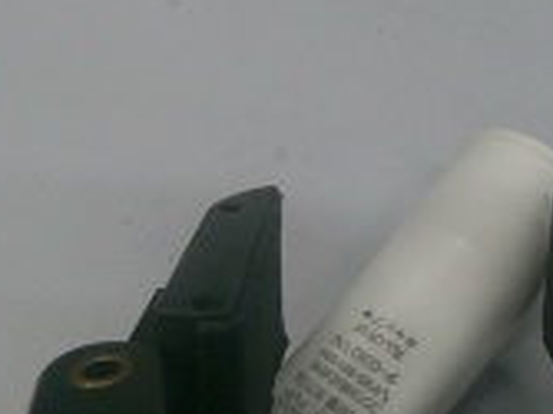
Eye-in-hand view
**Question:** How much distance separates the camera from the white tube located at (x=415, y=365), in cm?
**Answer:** 9.6 centimeters from the camera.

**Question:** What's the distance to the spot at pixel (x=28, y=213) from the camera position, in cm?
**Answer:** Roughly 14.1 centimeters from the viewpoint.

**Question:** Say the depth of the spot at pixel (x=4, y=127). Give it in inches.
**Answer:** Roughly 6.1 inches.

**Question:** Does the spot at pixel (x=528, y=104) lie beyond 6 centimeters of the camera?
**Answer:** yes

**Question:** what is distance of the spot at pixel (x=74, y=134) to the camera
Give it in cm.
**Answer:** About 15.2 centimeters from the camera.

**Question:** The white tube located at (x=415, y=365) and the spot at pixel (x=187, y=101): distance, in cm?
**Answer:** The distance is about 8.2 centimeters.

